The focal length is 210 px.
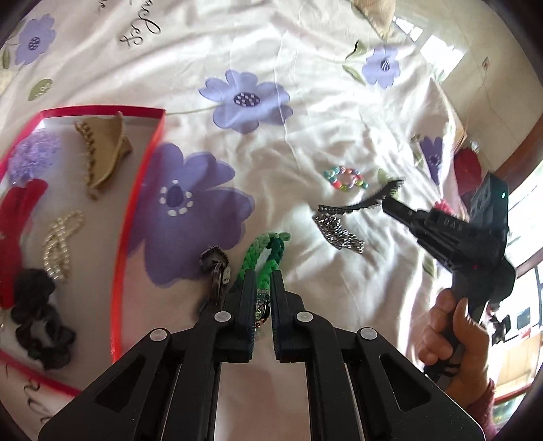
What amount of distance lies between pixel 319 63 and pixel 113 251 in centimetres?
54.7

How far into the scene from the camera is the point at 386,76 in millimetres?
447

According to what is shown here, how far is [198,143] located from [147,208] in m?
0.121

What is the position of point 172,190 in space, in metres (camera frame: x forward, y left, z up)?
(0.191, 0.087, 0.033)

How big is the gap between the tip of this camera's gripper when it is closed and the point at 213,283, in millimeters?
53

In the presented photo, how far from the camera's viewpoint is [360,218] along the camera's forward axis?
0.882 ft

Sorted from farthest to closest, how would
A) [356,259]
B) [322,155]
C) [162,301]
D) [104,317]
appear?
[322,155] > [356,259] > [162,301] > [104,317]

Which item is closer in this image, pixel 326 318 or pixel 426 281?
pixel 326 318

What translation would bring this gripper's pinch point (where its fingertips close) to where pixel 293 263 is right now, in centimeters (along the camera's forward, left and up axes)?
(6.8, -3.1, -0.4)

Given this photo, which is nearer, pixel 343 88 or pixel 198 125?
pixel 198 125

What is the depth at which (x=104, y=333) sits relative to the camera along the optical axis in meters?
0.102

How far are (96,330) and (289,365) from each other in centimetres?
14.5

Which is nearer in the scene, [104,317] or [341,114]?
[104,317]

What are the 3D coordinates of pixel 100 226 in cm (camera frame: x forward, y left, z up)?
(14.1, 13.9, -0.2)

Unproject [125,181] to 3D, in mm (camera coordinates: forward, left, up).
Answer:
(169, 132, 41)

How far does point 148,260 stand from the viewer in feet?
0.493

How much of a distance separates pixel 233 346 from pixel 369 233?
0.250 metres

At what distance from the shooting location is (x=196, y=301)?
15.8cm

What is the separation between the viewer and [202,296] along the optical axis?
6.39 inches

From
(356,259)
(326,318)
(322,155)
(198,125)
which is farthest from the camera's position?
(322,155)

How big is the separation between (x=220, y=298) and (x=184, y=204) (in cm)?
9.6

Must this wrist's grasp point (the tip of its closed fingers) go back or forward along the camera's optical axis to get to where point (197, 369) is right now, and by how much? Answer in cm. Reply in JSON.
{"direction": "back", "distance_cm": 8.1}

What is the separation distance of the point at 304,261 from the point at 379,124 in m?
0.506

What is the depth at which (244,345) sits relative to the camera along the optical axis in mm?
67

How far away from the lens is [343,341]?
0.067m

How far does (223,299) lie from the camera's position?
0.533 ft

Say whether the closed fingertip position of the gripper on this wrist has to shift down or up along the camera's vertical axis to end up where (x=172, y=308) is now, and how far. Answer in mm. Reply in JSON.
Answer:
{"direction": "down", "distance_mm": 32}
